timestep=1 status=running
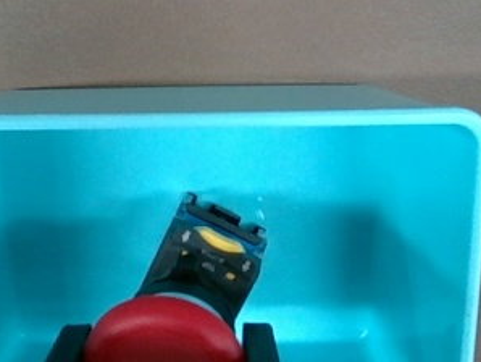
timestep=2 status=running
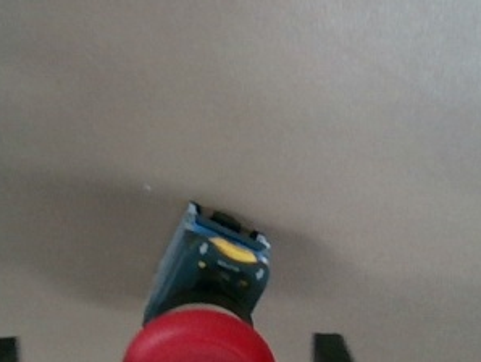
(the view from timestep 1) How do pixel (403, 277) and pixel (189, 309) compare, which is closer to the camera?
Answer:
Pixel (189, 309)
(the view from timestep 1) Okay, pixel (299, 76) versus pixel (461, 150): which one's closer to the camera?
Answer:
Pixel (461, 150)
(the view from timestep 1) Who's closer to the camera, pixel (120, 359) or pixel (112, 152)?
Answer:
Pixel (120, 359)
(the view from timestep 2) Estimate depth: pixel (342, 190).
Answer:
Approx. 22.2 cm
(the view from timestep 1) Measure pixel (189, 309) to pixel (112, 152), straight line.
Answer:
Approx. 8.0 cm
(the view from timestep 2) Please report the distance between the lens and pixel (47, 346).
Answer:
Approx. 23.8 cm
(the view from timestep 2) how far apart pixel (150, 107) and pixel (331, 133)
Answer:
Approx. 6.2 cm
